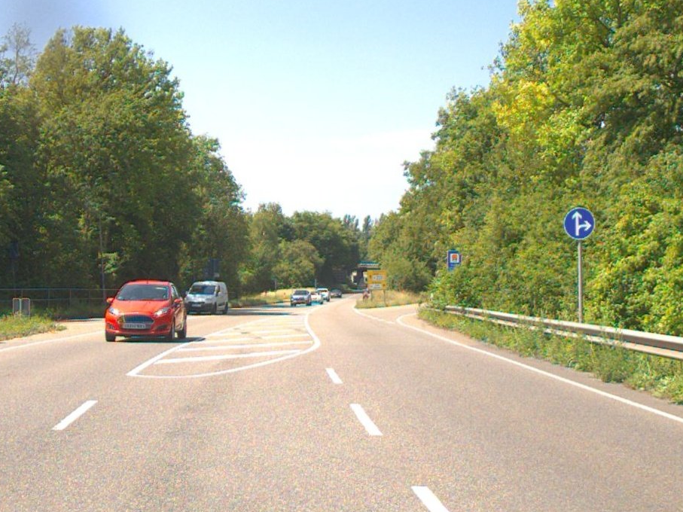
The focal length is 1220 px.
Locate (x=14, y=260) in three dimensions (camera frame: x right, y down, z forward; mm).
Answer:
(-15361, 198, 56360)

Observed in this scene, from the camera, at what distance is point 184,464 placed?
9.69 m

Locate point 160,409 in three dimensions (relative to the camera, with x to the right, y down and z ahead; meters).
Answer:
(-2.07, 1.68, 13.81)

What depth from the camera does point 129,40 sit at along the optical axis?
72448 mm

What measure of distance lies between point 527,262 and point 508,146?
12298 mm

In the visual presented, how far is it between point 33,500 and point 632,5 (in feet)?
102

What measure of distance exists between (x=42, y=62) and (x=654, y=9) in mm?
47355

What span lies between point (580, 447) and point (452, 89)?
47.1 metres

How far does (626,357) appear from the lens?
19.2m

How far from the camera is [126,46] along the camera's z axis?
7216 cm

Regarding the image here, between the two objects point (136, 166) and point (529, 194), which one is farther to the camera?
point (136, 166)

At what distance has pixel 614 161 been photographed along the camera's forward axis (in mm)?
30149

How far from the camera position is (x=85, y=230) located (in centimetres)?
6760

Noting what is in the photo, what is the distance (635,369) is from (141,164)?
182 feet

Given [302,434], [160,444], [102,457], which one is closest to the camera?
[102,457]

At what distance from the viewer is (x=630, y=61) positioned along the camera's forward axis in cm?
3158

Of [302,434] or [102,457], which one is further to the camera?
[302,434]

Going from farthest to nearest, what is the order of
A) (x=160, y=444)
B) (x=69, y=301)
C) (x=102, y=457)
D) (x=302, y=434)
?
1. (x=69, y=301)
2. (x=302, y=434)
3. (x=160, y=444)
4. (x=102, y=457)

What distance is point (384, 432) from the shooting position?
1207cm

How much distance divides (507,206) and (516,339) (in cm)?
1501

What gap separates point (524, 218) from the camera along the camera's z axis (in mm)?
39188

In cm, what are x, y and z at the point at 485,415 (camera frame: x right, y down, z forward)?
(162, 172, 1388)

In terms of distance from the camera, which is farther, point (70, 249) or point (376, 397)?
point (70, 249)
